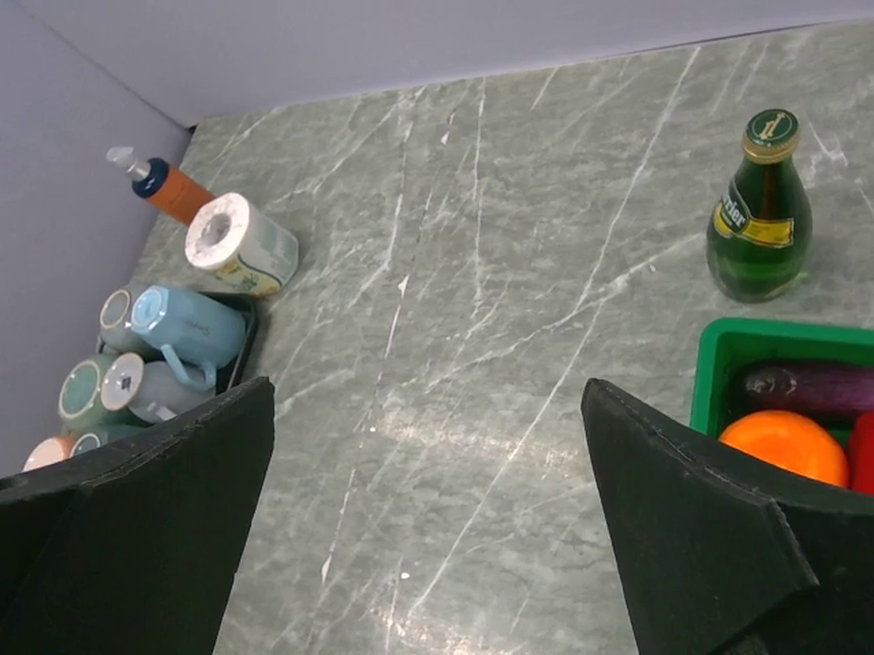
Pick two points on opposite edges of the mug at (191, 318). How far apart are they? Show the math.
Physical size: about 8.7 cm
Edge pixels: (169, 363), (203, 295)
Size in pixels = sqrt((203 - 169)^2 + (363 - 295)^2) = 76 px
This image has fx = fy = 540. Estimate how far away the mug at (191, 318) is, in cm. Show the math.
Depth = focal length * physical size / size in pixels = 540 * 8.7 / 76 = 61.8 cm
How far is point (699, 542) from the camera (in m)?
0.081
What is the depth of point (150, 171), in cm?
64.6
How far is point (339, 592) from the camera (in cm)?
50.3
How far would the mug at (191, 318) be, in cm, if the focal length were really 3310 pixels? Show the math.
Depth = focal length * physical size / size in pixels = 3310 * 8.7 / 76 = 378.9 cm
